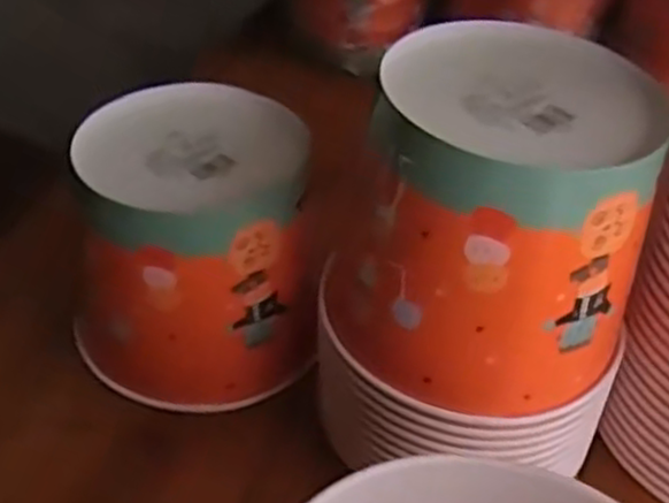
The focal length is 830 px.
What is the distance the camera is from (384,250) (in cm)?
37.7

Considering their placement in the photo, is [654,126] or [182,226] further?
[182,226]

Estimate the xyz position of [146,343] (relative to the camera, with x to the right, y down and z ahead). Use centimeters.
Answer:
(-10.6, 5.2, 47.3)

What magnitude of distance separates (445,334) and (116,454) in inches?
8.05

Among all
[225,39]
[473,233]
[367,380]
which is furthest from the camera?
[225,39]

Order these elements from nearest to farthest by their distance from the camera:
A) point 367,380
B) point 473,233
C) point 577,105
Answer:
point 473,233 → point 577,105 → point 367,380

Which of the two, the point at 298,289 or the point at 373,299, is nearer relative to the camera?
the point at 373,299

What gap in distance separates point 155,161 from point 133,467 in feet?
0.547

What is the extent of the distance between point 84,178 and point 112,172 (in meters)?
0.017

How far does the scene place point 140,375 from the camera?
1.612 ft

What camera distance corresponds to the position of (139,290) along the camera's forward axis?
1.473 ft

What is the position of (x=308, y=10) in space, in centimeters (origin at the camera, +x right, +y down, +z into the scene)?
(-2.4, -22.4, 77.3)

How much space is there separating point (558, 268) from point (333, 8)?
472 mm

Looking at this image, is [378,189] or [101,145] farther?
[101,145]

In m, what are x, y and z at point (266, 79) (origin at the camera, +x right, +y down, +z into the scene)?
(-0.068, -0.170, 0.825)

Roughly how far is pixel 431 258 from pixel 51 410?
261 millimetres

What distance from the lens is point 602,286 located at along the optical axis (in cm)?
36.6

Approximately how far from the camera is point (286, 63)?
31.80 inches

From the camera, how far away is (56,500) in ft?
1.430

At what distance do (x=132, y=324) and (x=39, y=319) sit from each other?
112 millimetres

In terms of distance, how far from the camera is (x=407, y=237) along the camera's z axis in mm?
363

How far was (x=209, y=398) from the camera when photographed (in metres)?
0.493

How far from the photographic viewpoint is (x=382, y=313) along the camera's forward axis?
391 millimetres
